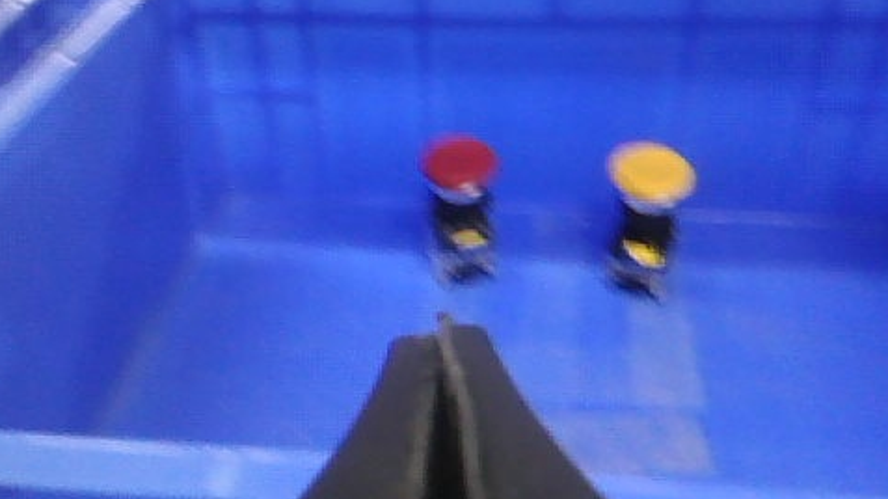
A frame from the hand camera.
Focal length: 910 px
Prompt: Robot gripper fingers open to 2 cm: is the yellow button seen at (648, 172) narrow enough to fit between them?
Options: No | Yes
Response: No

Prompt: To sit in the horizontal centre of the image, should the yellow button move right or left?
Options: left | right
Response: left

